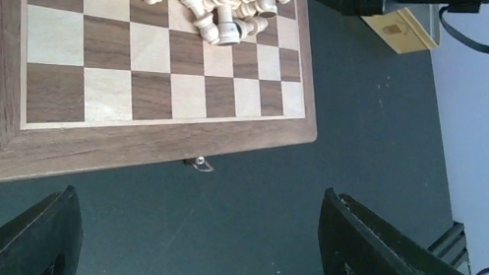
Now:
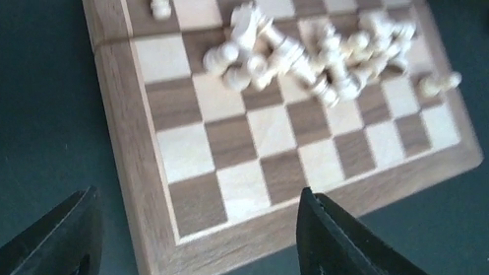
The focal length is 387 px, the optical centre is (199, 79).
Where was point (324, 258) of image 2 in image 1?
on the gripper
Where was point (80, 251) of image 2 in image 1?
on the gripper
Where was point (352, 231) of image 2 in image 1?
on the gripper
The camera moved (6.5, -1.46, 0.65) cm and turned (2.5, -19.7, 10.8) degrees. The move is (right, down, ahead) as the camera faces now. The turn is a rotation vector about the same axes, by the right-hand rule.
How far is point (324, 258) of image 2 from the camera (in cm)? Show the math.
In image 1: it moves with the camera, so can't triangulate
Depth by eye ~ 7.9 cm
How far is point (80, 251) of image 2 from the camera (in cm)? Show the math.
In image 1: it moves with the camera, so can't triangulate
Depth by eye ~ 8.2 cm
